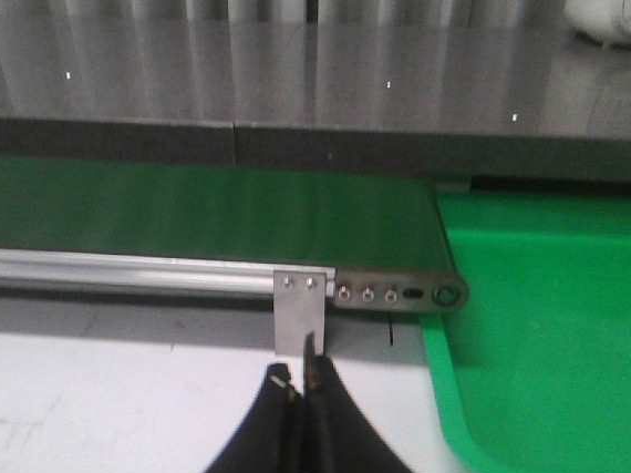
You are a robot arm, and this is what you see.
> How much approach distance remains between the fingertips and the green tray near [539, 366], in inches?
8.6 in
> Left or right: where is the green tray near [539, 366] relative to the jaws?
right
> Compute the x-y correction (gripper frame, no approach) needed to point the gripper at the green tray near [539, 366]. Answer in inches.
right: 6.3 in / down: 5.0 in
